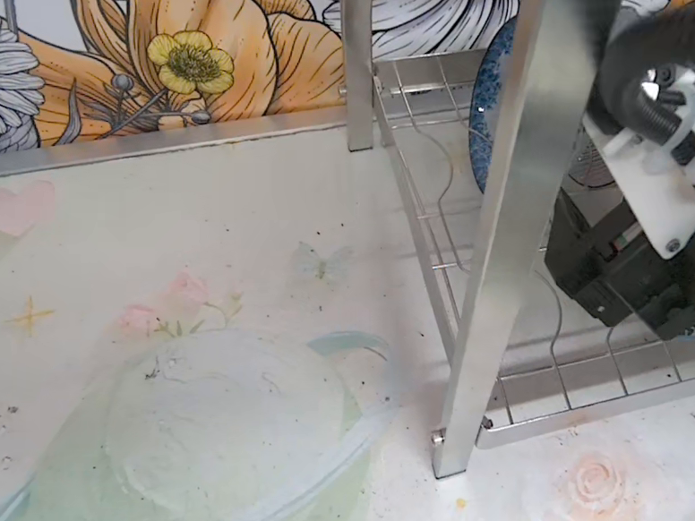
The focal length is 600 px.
Along the camera's viewing axis, the surface at x=536, y=500 is 13.8 in out.
When the surface at x=490, y=198 and the surface at x=223, y=224 are compared by distance to the camera, the closer is the surface at x=490, y=198.
As far as I can tell, the surface at x=292, y=197 is 19.5 in from the camera.
Measured point to point, the surface at x=273, y=142 and the surface at x=227, y=216 are 3.1 in apart.
